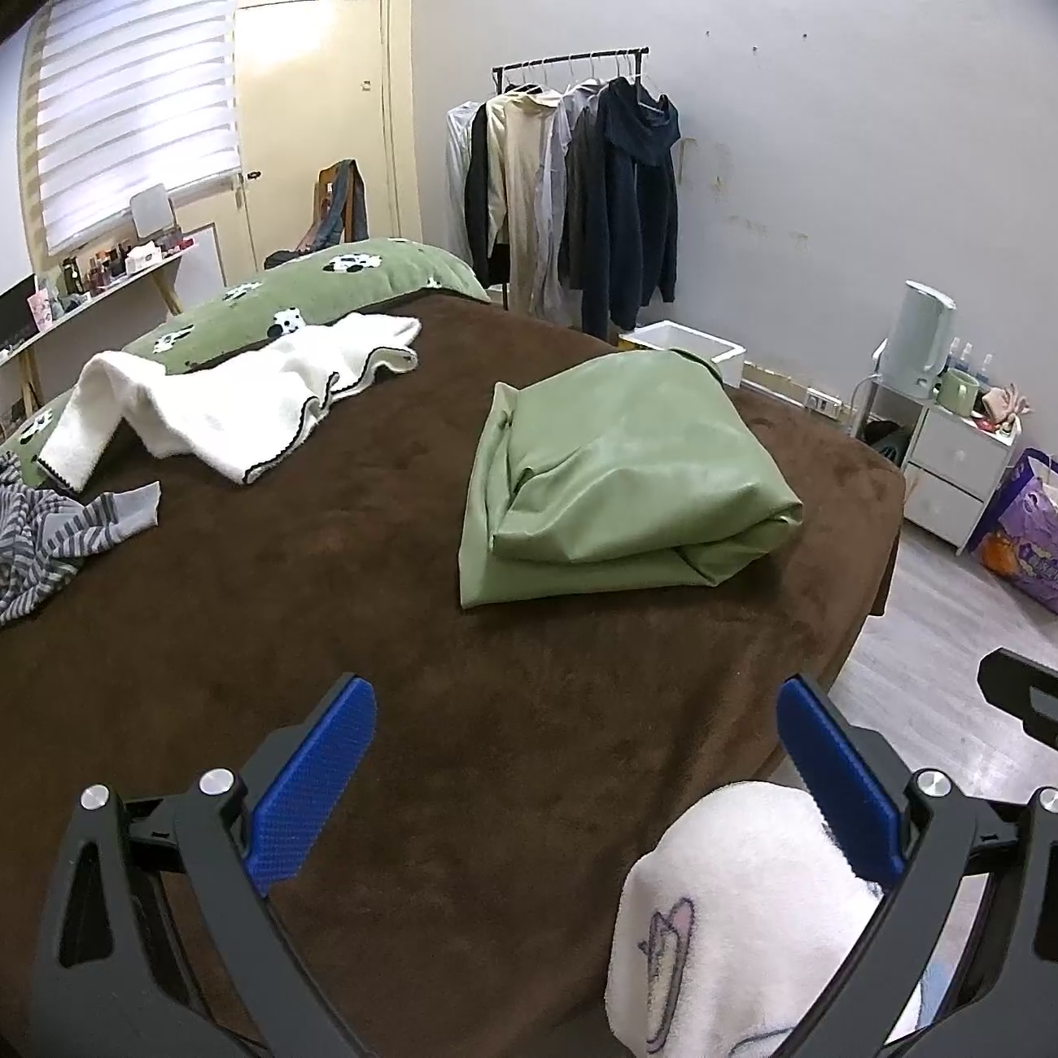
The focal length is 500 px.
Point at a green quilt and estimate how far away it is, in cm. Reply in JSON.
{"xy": [622, 472], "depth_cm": 40.8}
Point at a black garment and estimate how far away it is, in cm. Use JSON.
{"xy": [631, 211], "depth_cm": 117.0}
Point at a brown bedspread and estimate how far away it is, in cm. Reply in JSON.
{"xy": [546, 736], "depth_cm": 31.8}
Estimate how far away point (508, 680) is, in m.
0.352
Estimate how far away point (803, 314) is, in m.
1.312
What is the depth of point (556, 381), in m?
0.569
